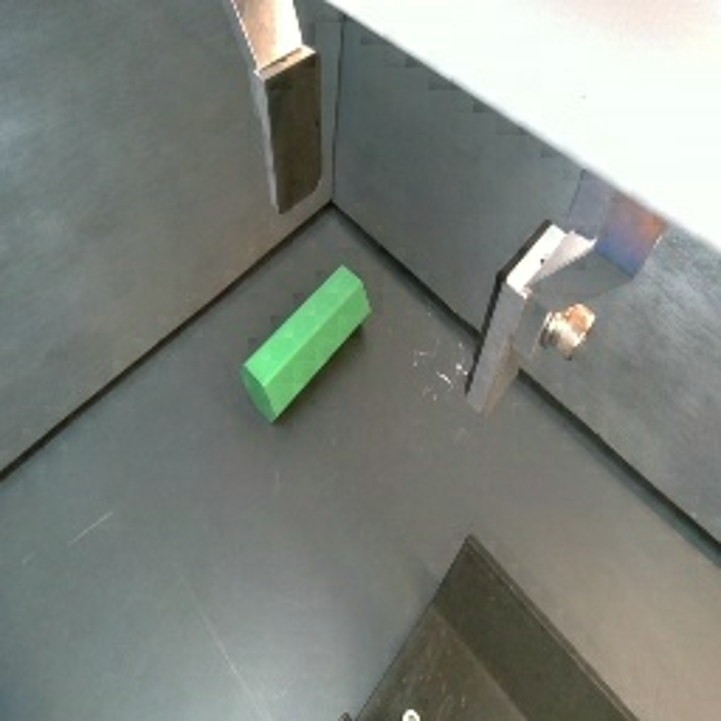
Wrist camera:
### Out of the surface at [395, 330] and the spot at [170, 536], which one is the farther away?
The surface at [395, 330].

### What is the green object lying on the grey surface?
It is a solid, elongated block with flat, faceted sides.

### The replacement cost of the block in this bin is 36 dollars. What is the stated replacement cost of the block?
The stated replacement cost is 36 dollars.

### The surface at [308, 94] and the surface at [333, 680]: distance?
Approx. 0.227 m.

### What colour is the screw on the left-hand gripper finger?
The visible screw is on the right-hand gripper finger rather than the left, and it appears brass-coloured.

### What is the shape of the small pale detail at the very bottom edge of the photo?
A small ring.

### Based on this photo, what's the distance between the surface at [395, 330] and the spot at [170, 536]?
Approx. 0.203 m.

